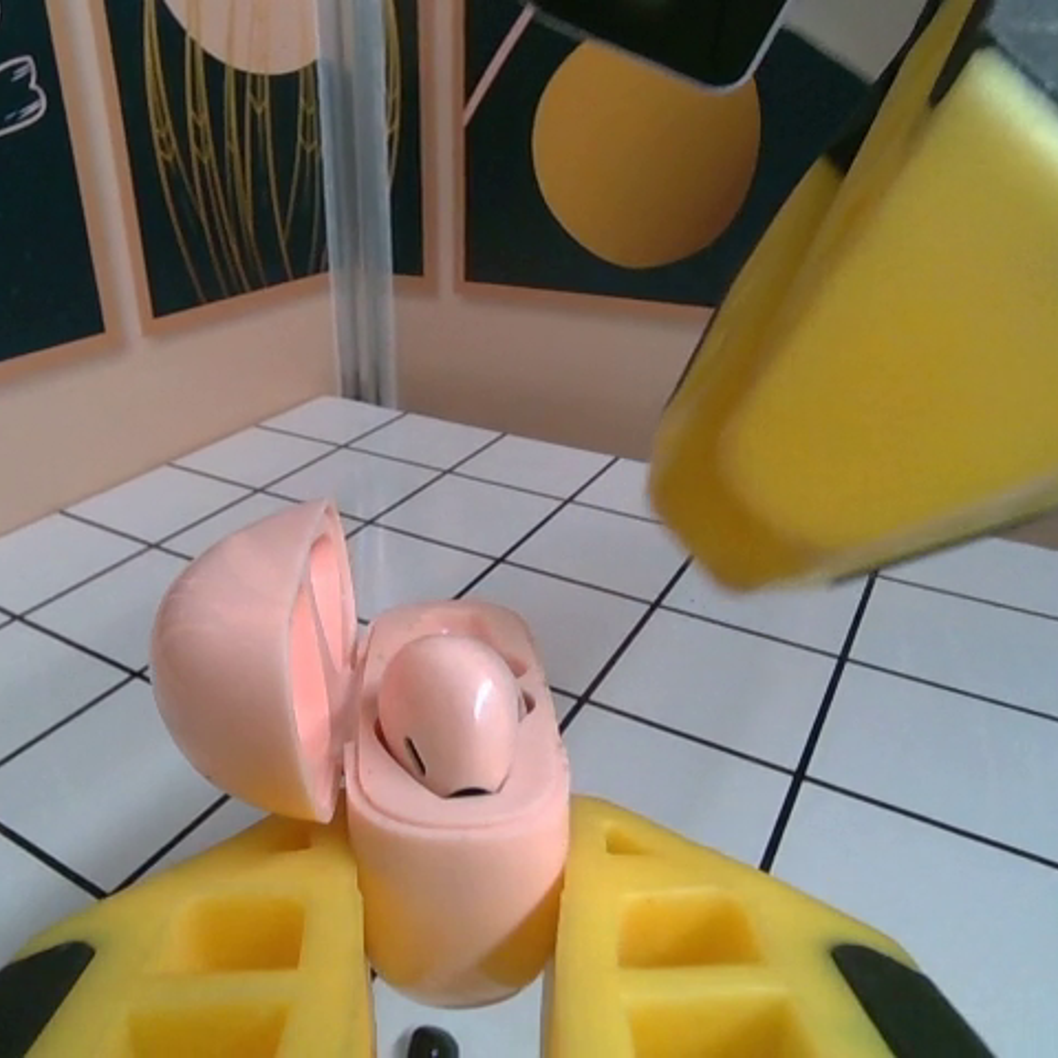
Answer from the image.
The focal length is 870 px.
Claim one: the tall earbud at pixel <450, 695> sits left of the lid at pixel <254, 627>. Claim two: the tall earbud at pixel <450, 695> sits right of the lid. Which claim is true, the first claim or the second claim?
the second claim

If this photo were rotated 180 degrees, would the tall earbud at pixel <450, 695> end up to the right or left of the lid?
left

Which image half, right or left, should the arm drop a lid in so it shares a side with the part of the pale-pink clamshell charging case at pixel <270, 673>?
left

